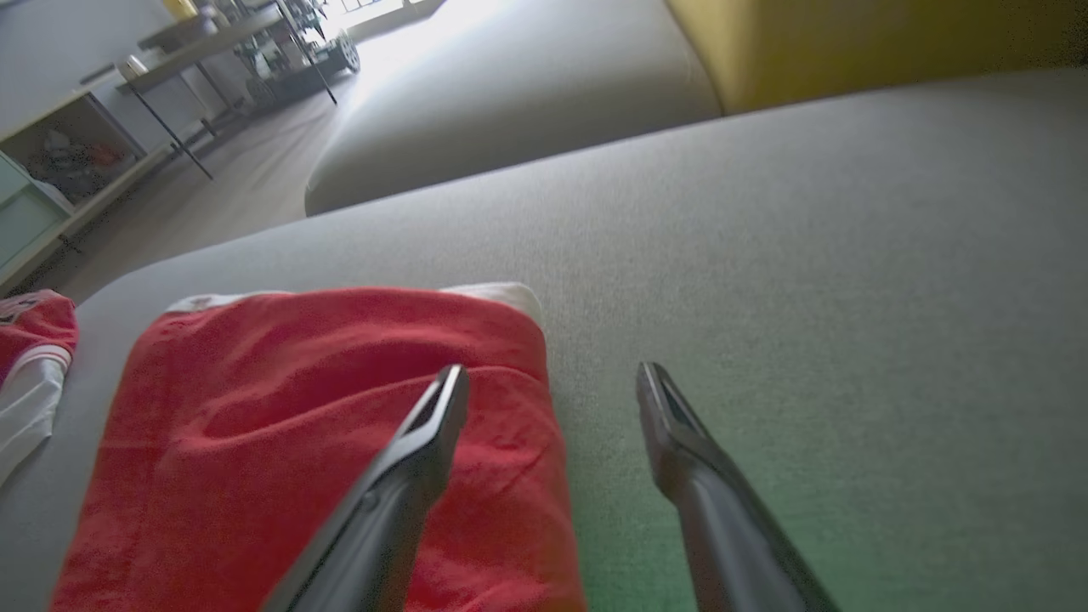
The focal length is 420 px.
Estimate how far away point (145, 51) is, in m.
2.124
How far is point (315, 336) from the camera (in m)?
0.142
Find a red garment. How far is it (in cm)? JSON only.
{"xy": [274, 381], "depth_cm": 13.5}
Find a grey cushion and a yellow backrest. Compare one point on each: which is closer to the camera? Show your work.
Grey cushion: pixel (553, 77), depth: about 50.2 cm
Yellow backrest: pixel (787, 52), depth: about 38.6 cm
Compare the depths: 38.6 < 50.2
Closer to the camera: yellow backrest
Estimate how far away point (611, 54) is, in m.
0.511
